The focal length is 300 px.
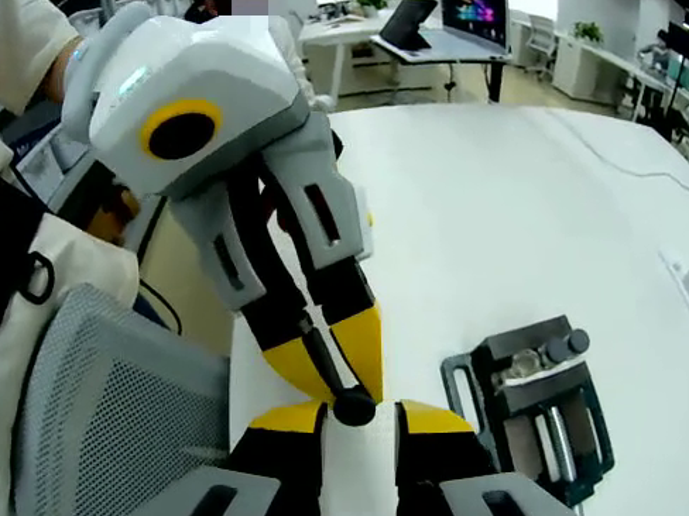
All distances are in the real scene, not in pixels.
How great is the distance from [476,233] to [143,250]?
1758mm

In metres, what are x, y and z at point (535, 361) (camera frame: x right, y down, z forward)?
(0.134, 0.073, 0.171)

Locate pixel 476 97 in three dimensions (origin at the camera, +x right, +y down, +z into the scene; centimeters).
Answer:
(120.2, -148.5, 228.2)

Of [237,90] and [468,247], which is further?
[468,247]

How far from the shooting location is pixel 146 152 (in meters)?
0.077

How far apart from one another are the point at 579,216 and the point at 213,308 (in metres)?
1.329

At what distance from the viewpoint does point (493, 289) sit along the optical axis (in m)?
0.269

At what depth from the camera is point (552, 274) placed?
0.268 metres

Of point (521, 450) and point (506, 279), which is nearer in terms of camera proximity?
point (521, 450)

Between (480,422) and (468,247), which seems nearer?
(480,422)

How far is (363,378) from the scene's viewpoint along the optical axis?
0.124m

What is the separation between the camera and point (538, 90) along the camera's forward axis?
2.530m

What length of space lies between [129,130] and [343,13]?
10.390ft

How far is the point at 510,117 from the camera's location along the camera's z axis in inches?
19.75

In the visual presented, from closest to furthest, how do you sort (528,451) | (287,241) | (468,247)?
(528,451)
(468,247)
(287,241)

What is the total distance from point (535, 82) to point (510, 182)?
385.1cm

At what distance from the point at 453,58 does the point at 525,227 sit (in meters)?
0.429

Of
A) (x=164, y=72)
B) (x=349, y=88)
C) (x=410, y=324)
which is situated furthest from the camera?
(x=349, y=88)

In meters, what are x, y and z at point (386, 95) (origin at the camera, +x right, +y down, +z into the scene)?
(0.392, -1.586, 2.583)

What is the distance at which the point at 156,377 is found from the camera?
0.652ft

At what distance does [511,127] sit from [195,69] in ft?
1.918

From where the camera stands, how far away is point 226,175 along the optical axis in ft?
0.409

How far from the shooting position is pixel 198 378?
0.763ft
